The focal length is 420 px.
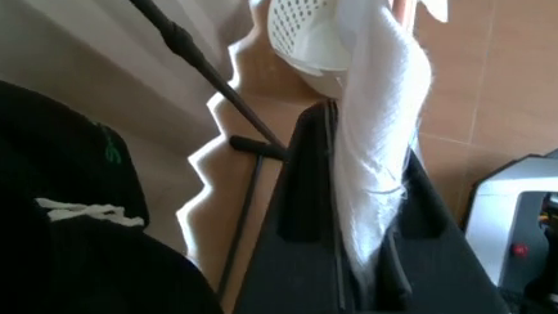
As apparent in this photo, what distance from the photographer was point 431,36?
131.1 cm

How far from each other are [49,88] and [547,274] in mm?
1100

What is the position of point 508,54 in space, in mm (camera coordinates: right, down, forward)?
(717, -319, 1226)

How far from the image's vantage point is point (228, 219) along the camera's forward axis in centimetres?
134.5

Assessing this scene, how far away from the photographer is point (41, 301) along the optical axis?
0.375 meters

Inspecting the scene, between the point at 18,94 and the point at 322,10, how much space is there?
1009mm

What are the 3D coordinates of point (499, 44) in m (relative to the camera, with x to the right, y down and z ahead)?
(0.697, -0.356, 1.241)

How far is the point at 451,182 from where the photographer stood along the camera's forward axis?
1.196 meters

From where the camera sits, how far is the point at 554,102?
3.796 ft

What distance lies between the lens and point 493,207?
0.930 meters

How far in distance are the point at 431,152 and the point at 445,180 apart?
0.310 feet

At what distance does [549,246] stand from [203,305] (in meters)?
0.807

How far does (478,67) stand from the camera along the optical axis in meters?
1.244

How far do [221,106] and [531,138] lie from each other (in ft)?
3.108

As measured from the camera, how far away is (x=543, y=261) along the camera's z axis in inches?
37.07

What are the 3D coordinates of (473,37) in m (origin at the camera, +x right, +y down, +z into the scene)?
(0.626, -0.383, 1.268)

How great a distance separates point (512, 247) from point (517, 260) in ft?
0.109

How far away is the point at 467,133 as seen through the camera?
121.3 centimetres
